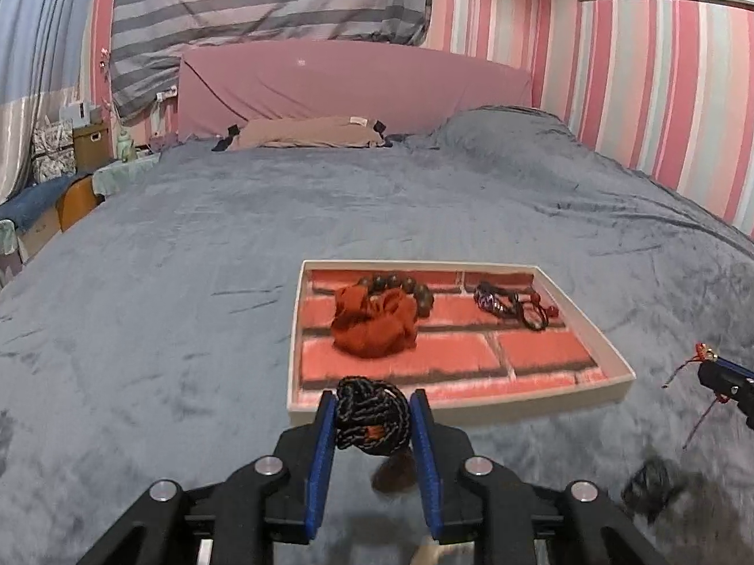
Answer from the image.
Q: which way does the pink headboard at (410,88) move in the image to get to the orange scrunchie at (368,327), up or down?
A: down
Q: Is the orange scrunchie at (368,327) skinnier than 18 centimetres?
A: yes
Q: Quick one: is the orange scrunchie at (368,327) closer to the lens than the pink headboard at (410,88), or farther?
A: closer
